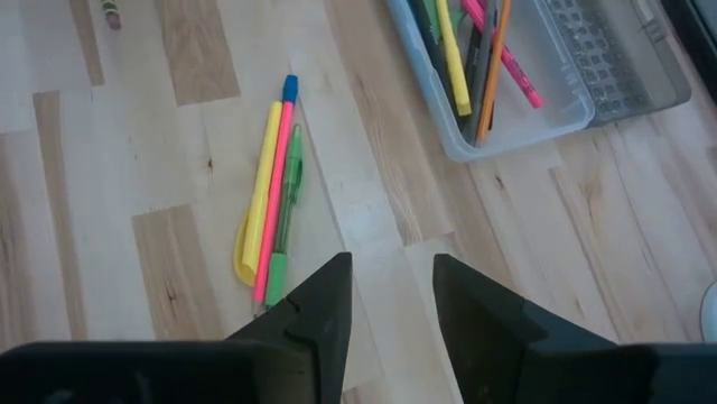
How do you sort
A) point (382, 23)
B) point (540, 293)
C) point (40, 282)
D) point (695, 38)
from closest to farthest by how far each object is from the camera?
point (40, 282)
point (540, 293)
point (382, 23)
point (695, 38)

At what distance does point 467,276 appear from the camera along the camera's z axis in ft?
0.288

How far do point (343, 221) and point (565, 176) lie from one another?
21.1 centimetres

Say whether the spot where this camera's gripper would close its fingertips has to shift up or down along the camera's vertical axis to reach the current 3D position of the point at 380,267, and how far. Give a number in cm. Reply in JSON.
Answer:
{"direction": "down", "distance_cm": 2.9}

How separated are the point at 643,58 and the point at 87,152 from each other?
20.00 inches

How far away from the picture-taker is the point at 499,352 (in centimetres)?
6.7

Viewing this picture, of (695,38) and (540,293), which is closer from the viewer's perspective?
(540,293)

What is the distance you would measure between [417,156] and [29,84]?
282mm

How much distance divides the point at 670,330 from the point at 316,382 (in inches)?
15.29

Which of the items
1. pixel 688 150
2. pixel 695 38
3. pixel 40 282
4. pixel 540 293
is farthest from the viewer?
pixel 695 38

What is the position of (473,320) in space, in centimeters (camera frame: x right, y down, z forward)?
(2.4, 2.5, 7.8)

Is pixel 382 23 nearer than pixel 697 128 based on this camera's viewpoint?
Yes

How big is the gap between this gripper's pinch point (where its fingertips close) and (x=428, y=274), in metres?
0.178

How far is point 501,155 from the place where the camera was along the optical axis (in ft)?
1.052

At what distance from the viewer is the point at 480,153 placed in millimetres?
275

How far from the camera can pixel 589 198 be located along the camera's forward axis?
331 millimetres

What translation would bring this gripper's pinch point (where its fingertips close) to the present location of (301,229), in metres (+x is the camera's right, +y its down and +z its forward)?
(-0.052, 0.000, 0.156)

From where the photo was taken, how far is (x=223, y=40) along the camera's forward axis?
0.287 metres

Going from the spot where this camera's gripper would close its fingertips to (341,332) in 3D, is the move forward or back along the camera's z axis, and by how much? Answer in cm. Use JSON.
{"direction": "back", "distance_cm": 2.7}

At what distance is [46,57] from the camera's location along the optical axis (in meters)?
0.254

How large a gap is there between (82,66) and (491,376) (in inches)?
12.59

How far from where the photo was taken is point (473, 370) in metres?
0.079

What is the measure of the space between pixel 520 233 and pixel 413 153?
113 mm

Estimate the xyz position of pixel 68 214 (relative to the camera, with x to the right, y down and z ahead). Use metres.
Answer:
(-0.188, 0.007, 0.233)

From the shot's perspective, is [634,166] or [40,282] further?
[634,166]

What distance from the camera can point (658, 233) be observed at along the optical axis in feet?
1.111

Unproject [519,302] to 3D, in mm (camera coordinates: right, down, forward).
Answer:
(33, 20, 74)
